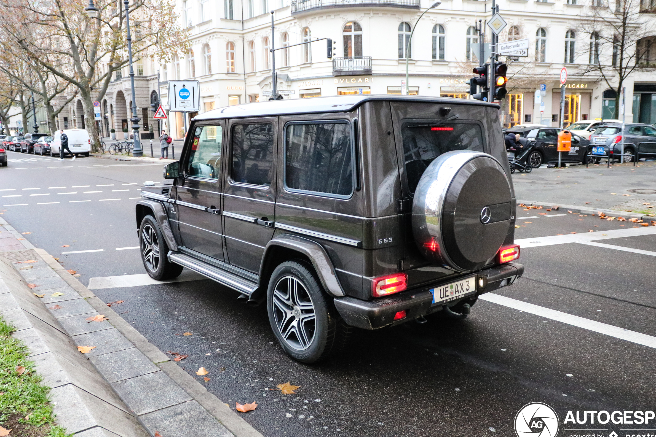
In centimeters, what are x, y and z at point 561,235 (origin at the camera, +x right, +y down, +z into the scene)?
(380, 28, 877)

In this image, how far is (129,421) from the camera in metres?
3.10

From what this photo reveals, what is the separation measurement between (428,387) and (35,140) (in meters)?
47.8

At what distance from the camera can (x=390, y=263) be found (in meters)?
3.61

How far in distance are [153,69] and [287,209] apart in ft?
200

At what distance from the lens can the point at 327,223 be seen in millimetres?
3789

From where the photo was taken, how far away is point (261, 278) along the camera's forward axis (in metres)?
4.35

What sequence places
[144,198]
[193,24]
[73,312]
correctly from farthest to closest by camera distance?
[193,24]
[144,198]
[73,312]

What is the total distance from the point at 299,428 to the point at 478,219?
1.78m

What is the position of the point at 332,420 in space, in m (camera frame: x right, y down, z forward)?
(0.03, 1.24, 3.30)

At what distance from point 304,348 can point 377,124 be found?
1.74 m

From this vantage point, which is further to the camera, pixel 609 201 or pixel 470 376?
pixel 609 201

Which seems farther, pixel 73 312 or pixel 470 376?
pixel 73 312

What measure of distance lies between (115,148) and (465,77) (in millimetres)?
25303

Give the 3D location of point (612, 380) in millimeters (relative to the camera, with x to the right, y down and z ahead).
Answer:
(1975, 1126, 3739)

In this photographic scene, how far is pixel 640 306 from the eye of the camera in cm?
524

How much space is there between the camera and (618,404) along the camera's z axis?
11.2ft

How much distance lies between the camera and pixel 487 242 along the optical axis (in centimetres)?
375

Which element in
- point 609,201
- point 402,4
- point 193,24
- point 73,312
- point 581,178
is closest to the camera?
point 73,312

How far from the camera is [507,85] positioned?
132 feet

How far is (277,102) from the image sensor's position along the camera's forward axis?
445 centimetres

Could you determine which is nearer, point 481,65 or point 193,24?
point 481,65

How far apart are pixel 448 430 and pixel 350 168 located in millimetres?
1743
